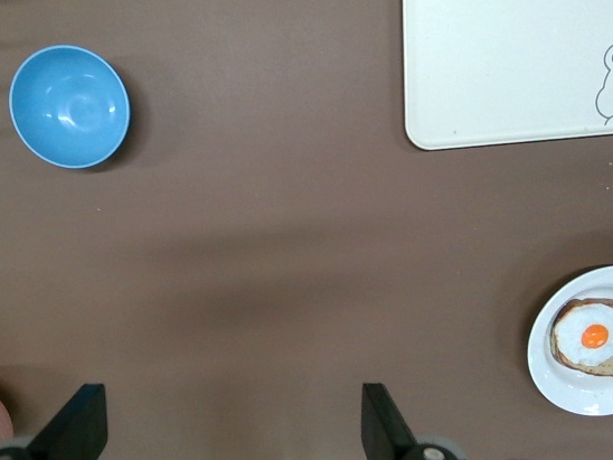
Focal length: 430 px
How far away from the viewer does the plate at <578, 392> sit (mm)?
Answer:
606
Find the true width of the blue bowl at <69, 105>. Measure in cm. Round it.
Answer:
13
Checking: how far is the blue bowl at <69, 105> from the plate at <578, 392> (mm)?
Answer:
782
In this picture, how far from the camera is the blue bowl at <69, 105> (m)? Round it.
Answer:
0.52
